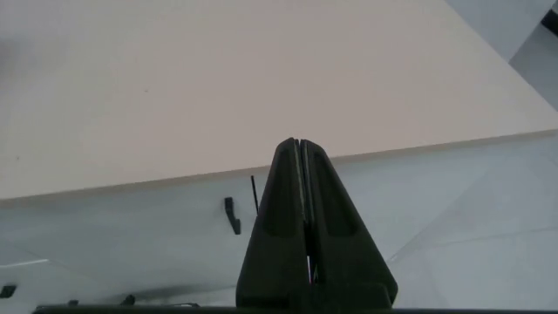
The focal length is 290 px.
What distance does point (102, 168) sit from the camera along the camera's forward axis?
0.328 m

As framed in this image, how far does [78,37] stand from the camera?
469 mm

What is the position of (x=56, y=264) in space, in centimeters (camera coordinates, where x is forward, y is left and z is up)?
(52.6, 41.3, -19.8)

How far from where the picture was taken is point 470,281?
3.385 ft

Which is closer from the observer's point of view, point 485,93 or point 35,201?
point 35,201

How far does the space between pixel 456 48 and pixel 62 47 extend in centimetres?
64.7

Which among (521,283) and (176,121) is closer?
(176,121)

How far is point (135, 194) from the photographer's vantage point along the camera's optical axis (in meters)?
0.357

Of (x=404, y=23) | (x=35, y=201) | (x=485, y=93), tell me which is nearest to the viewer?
(x=35, y=201)

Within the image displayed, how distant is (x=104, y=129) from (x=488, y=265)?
132.8 centimetres

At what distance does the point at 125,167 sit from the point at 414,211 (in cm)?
50.4

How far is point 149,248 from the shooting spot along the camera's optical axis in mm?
529

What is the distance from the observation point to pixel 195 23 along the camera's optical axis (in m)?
0.504

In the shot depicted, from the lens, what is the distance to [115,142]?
0.350 m

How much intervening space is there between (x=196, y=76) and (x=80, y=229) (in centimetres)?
28.4

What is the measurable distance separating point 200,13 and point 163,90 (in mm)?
209

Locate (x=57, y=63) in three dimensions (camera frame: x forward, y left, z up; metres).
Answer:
(0.430, 0.336, 0.146)

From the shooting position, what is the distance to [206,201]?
41.5 cm

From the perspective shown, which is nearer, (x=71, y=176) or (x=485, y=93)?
(x=71, y=176)

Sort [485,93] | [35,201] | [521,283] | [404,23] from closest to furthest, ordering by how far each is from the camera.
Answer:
[35,201] < [485,93] < [404,23] < [521,283]

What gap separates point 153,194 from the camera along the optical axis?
36.3cm

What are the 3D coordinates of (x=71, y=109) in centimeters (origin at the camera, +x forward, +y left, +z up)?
(37.6, 27.5, 6.6)

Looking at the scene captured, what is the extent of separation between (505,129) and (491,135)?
1.00 inches
